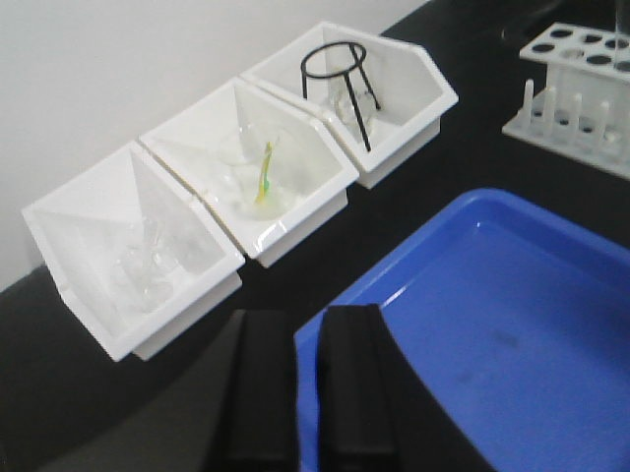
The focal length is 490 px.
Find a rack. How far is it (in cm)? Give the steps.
Pixel: (576, 83)
Opposite edges: (566, 156), (579, 26)
Apparent size = sqrt((579 - 566)^2 + (156 - 26)^2) = 131 px
Physical size ≈ 14.5 cm
Depth = focal length * physical size / apparent size = 490 * 14.5 / 131 = 54.2 cm
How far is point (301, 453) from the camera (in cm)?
39.5
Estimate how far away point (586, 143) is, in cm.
53.7
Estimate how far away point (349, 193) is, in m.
0.605
